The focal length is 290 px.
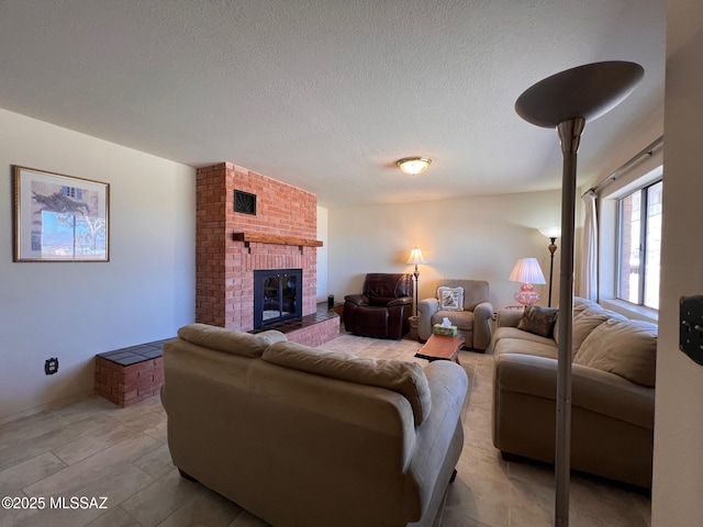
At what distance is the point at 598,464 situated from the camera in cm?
150

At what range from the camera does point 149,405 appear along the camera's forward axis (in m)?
2.32

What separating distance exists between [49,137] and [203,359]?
2.35 m

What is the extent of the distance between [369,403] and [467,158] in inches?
106

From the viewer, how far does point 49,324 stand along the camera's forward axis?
226 cm

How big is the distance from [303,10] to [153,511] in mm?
2362

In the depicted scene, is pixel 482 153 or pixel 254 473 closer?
pixel 254 473

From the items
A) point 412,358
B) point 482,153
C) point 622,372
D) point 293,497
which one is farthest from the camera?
point 412,358

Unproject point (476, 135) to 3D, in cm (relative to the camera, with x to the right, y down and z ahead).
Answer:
(102, -105, 234)

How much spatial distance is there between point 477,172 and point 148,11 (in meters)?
3.16

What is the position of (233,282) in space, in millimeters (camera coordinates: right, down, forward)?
(-1310, 213, 3168)

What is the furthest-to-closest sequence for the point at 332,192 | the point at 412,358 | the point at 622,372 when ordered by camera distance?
the point at 332,192 > the point at 412,358 > the point at 622,372

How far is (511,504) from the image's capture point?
141 cm

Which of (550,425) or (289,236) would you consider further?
(289,236)

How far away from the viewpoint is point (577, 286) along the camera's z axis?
3.83m

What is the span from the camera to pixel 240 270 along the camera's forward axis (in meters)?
3.25

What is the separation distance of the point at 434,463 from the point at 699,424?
80cm

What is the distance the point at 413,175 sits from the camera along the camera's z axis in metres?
3.40

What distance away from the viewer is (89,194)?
8.00 feet

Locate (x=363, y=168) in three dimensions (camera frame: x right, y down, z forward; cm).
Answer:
(13, -106, 320)

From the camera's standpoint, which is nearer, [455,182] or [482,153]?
[482,153]

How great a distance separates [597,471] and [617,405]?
402 mm

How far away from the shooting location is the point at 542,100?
842 mm
